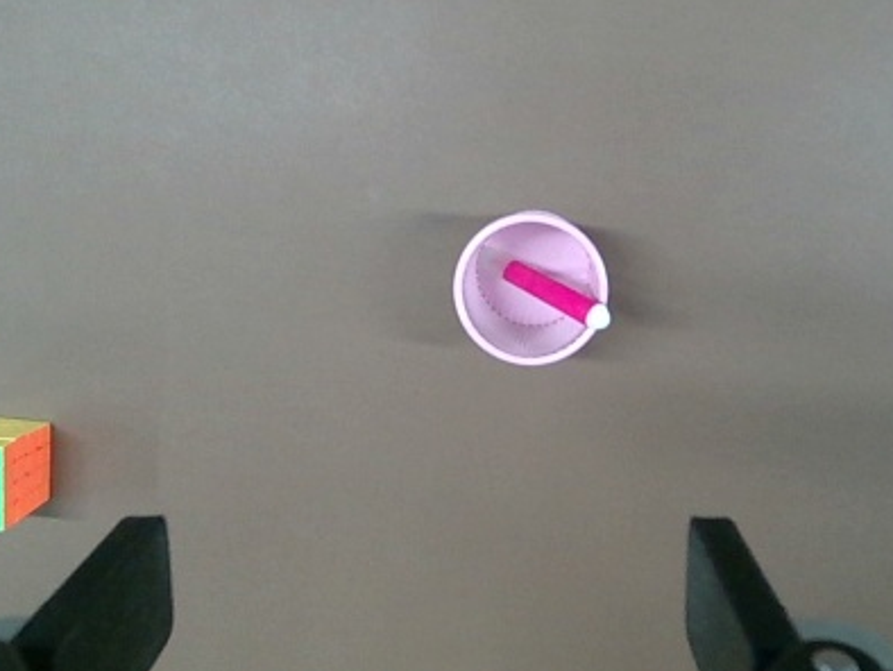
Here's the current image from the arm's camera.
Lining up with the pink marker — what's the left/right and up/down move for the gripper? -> Right: 0.050 metres; up: 0.001 metres.
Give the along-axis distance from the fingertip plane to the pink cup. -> 0.424 metres.
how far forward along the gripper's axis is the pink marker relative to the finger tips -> 0.367 metres.
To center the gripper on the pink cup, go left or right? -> Right.
